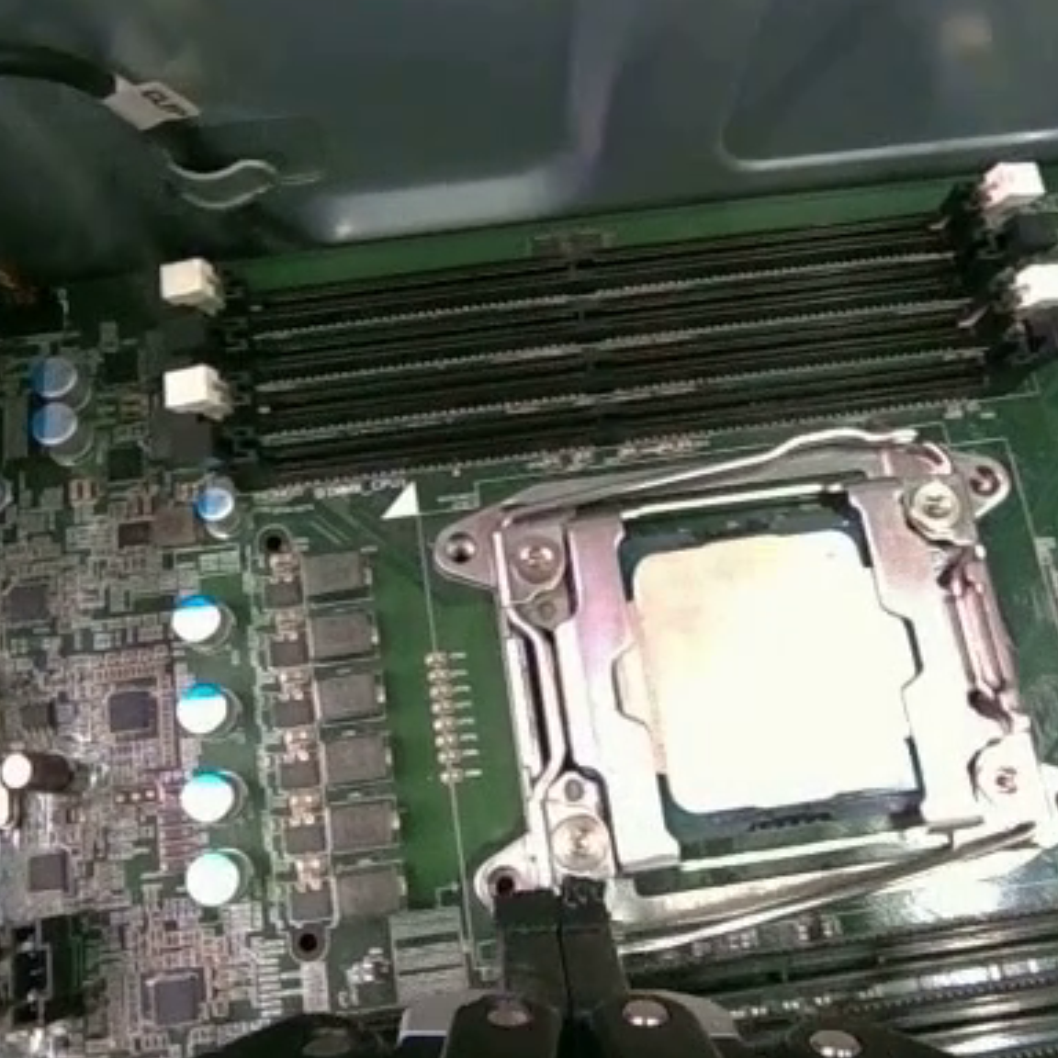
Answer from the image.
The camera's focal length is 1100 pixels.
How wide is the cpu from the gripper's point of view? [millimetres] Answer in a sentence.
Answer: For the cpu, the width is 45 millimetres.
